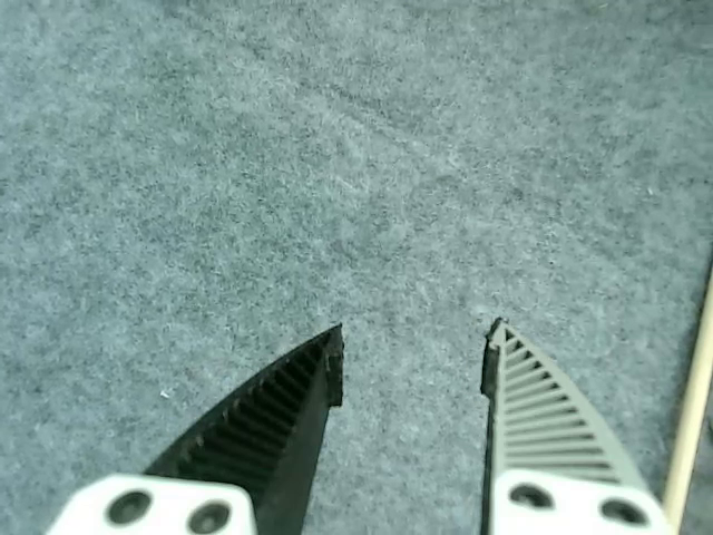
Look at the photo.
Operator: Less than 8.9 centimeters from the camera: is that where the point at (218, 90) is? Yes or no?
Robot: No.
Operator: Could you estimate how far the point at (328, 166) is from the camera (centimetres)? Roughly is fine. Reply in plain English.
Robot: That's 18 centimeters.
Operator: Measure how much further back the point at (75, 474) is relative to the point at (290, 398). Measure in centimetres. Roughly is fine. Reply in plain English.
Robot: Roughly 6 centimeters.
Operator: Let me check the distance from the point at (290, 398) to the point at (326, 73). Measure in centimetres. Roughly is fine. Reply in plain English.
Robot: I get 13 centimeters.
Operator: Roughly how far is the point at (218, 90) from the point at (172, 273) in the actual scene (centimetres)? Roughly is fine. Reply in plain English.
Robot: Roughly 7 centimeters.
